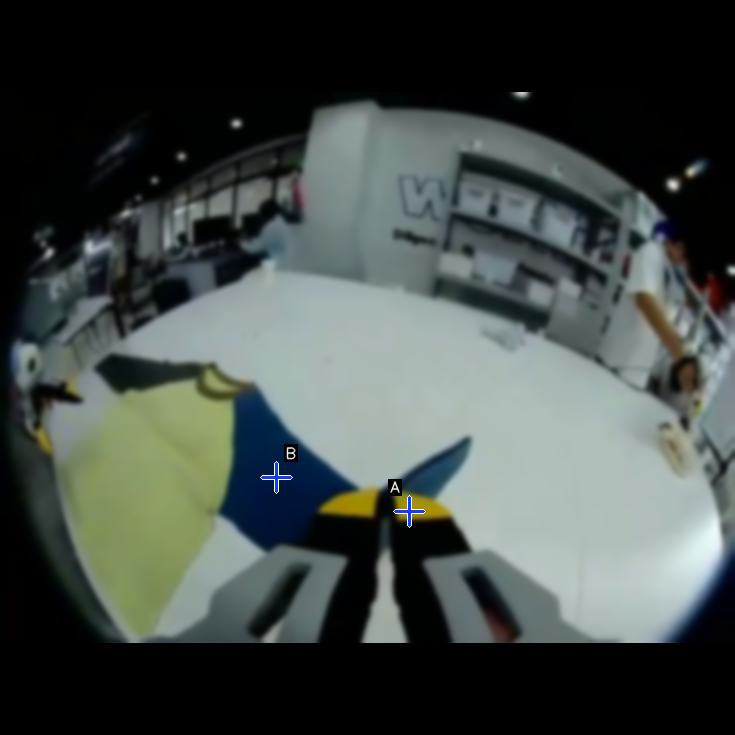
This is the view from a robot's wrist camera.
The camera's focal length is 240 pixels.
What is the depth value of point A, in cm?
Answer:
8 cm
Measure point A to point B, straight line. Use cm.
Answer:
22 cm
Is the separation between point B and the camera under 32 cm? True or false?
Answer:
true
